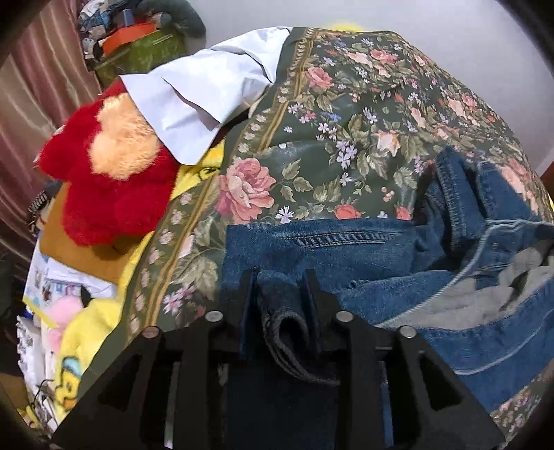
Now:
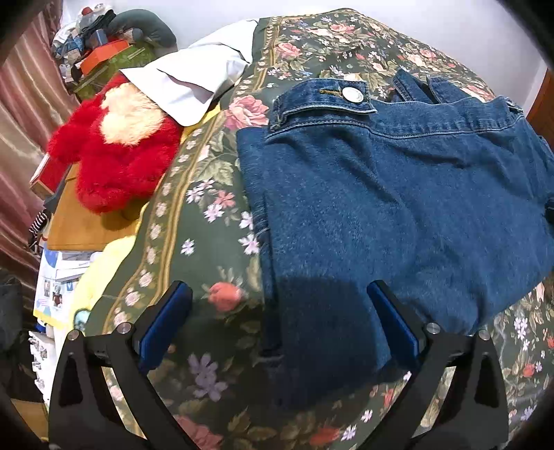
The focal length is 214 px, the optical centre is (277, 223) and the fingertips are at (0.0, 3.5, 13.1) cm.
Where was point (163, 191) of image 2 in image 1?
[142, 279]
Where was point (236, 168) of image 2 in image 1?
[221, 278]
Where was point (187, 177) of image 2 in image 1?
[166, 275]
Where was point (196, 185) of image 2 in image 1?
[175, 289]
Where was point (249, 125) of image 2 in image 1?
[246, 210]
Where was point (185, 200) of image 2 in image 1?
[161, 308]
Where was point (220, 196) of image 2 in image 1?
[199, 314]
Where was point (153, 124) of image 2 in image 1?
[146, 157]
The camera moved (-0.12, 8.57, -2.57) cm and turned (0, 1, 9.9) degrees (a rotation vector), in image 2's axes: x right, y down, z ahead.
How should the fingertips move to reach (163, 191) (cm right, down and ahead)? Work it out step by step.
In image 1: (142, 279)
Lens distortion: too large to triangulate
Estimated depth ≈ 15.8 cm
Right of the camera ≈ -9.5 cm
Down from the camera ≈ -2.6 cm
From the fingertips = (right, down, depth) - fingertips = (-9.5, -2.6, 15.8) - (0.0, 3.5, 13.1) = (-9.5, -6.1, 2.7) cm
Between the fingers? no
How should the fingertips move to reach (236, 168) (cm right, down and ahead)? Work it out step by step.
In image 1: (221, 278)
Lens distortion: small
Without the rotation = (221, 278) rotated by (0, -1, -9.9) degrees = (227, 287)
Disparity in y = 287 - 168 = 119 px
Pixels from centre = 287 - 223 = 64 px
Depth = (focal length × move down - pixels from centre × move ahead) / disparity = (214 × 8.57 - 64 × (-2.57)) / 119 = (1833.98 - (-164.48)) / 119 = 1998.46 / 119 = 16.8 cm
Right of the camera = (x - centre x) × depth / focal length = (236 - 277) × 16.8 / 214 = -3.2 cm
Down from the camera = (y - centre y) × depth / focal length = (168 - 223) × 16.8 / 214 = -4.3 cm
From the fingertips = (right, down, depth) - fingertips = (-3.2, -4.3, 16.8) - (0.0, 3.5, 13.1) = (-3.2, -7.8, 3.7) cm
Between the fingers? no
